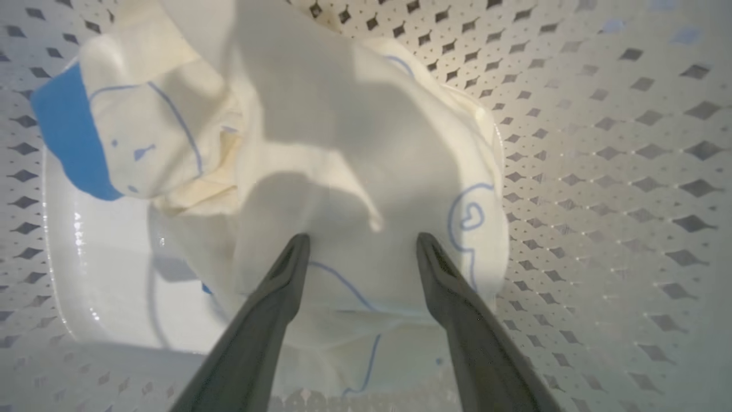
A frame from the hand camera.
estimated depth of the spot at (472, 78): 14 cm
